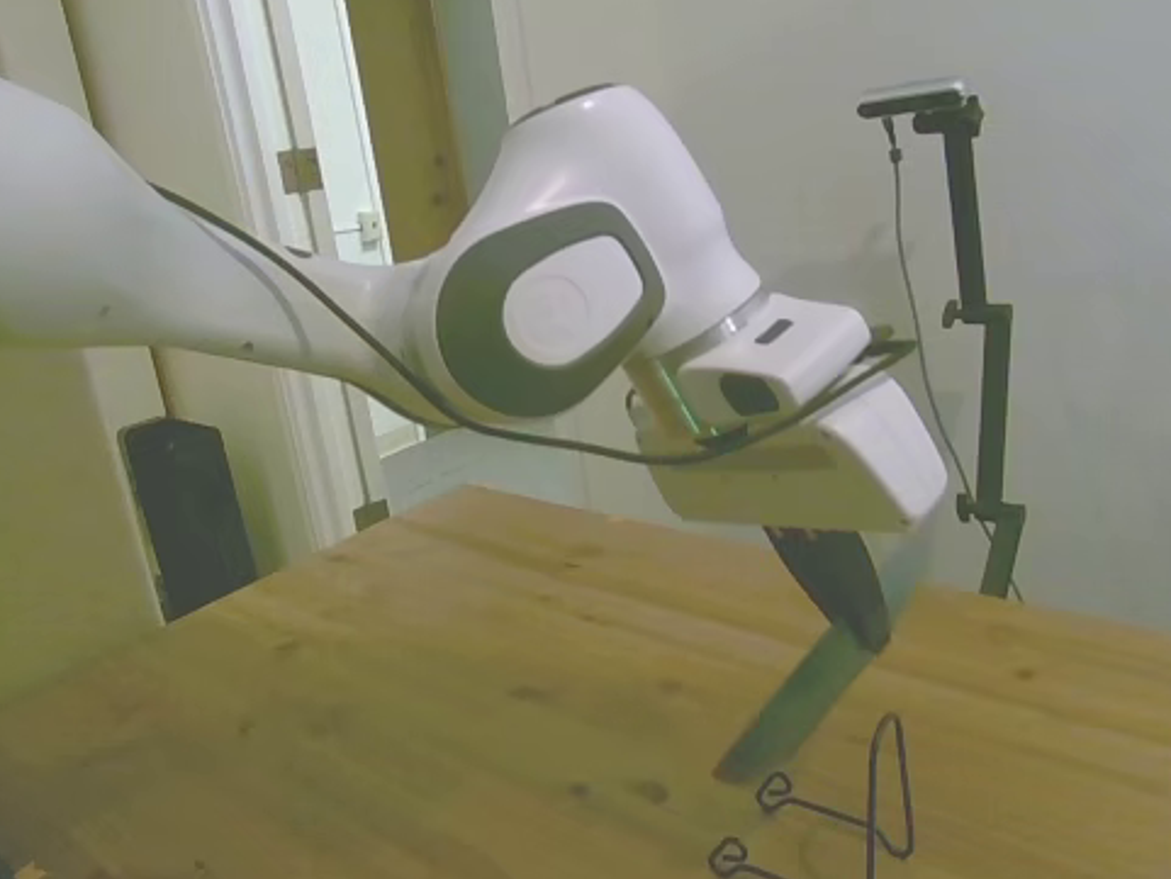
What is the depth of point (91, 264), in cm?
37.0
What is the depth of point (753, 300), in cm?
48.1
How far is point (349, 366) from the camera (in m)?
0.511
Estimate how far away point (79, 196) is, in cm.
35.9
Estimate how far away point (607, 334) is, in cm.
42.8
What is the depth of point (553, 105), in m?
0.453
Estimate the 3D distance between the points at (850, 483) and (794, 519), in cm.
7.3
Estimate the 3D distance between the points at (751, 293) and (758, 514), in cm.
13.1
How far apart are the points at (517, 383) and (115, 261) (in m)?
0.169
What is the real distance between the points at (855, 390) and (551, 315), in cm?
14.6
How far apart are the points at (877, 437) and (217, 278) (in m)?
0.323
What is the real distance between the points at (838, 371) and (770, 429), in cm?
4.4
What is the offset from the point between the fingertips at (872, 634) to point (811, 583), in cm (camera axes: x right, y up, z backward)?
-3.6, 3.1, 0.5
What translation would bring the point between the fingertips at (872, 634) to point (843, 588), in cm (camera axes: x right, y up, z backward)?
-2.3, 3.3, 2.6
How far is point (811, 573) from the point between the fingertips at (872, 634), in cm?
5.4
